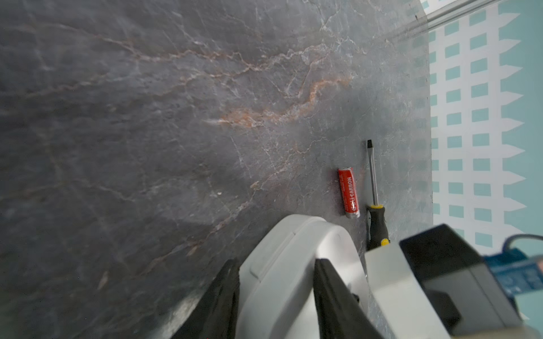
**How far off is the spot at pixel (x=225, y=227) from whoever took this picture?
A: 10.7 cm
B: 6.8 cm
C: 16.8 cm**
A: 10.7 cm

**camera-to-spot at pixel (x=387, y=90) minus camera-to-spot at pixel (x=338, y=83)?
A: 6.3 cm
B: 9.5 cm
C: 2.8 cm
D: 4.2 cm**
B: 9.5 cm

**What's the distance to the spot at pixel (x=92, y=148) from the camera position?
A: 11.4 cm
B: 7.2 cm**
B: 7.2 cm

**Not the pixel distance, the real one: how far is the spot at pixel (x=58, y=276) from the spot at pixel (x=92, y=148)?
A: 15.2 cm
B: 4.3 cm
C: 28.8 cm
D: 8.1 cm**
B: 4.3 cm

